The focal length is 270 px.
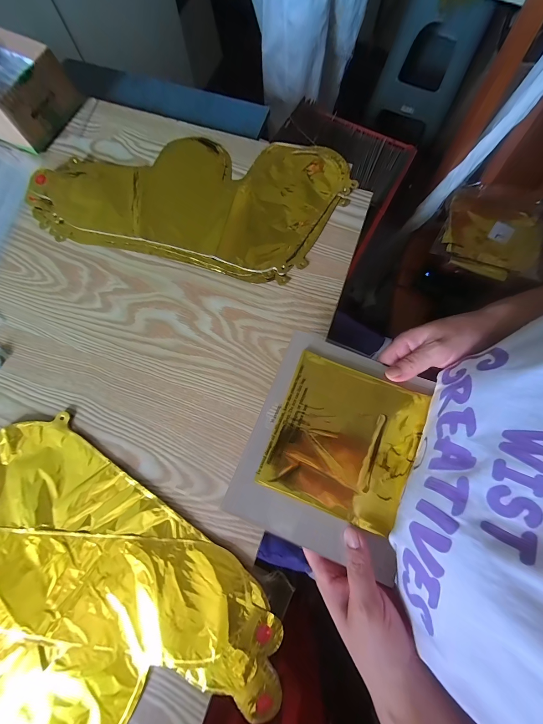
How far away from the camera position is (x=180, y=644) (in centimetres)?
27.0

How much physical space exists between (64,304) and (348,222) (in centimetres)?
41.6

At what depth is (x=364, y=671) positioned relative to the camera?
21.4cm

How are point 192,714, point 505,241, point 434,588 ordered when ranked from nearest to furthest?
point 434,588 → point 192,714 → point 505,241

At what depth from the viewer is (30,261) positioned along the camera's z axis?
0.39m

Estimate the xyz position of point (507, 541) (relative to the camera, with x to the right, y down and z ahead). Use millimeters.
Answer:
(133, 101, 152)

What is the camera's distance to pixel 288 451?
25.7cm

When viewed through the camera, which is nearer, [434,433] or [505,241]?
[434,433]

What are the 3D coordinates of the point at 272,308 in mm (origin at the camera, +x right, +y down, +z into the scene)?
(2, -72, 362)

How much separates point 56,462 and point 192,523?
0.587 feet

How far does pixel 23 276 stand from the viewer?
1.263 feet

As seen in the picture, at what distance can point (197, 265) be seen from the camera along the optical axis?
380 millimetres

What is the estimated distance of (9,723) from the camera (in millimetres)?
262

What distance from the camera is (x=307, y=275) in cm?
37.1

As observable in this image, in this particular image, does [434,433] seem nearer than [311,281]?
Yes

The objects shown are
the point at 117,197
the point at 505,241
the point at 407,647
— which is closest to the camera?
the point at 407,647

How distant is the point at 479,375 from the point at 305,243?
0.27 meters

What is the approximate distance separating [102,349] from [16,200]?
0.961ft

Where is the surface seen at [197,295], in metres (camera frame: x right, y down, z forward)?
(-0.101, -0.090, 0.370)

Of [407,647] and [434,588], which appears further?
[407,647]

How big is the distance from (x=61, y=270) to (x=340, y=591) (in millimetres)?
506

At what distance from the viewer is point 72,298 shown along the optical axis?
0.37 meters

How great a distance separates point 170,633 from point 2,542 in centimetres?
21.0
